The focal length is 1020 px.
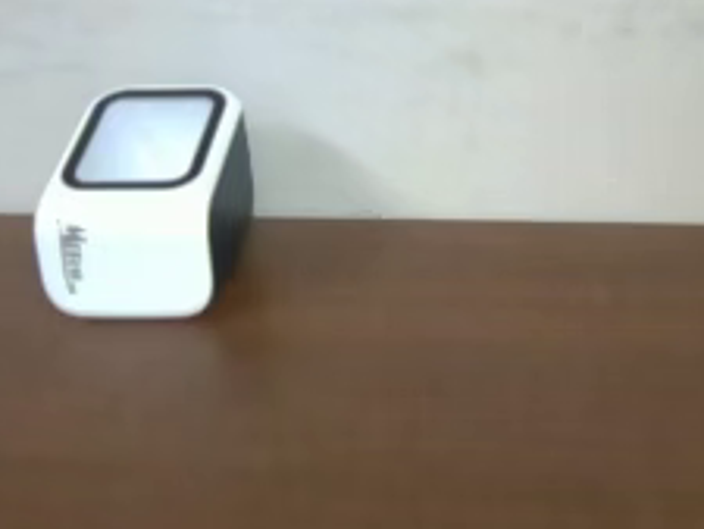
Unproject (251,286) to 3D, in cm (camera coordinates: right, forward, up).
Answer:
(-5.2, 57.7, -1.3)

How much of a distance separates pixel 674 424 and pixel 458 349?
11.7 centimetres

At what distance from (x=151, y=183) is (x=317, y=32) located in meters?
0.14

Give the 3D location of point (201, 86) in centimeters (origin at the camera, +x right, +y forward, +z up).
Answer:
(-8.6, 64.2, 10.6)

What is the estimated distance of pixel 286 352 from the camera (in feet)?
1.66

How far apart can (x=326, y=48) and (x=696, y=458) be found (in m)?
0.34

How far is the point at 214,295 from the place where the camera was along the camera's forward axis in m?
0.55

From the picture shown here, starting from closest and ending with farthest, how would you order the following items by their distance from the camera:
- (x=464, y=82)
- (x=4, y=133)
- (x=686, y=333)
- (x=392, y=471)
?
(x=392, y=471) → (x=686, y=333) → (x=464, y=82) → (x=4, y=133)

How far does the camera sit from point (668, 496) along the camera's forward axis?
1.227 ft

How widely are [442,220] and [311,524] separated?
0.952 feet

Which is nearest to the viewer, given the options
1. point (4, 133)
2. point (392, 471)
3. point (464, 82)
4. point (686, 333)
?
point (392, 471)

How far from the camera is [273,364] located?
498 mm

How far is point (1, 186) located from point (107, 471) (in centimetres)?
33.0

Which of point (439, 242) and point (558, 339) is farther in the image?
point (439, 242)

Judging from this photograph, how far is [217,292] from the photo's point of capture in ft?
1.80

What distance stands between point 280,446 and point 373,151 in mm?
249

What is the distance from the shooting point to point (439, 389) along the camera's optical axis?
0.46m

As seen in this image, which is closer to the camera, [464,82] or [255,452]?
[255,452]

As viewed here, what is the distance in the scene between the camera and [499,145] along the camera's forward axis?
611 mm

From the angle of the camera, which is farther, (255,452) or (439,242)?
(439,242)

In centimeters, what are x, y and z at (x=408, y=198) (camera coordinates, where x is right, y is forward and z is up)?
(3.7, 64.0, 4.0)

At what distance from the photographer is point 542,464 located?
40.1 cm

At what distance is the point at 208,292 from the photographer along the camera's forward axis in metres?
0.54
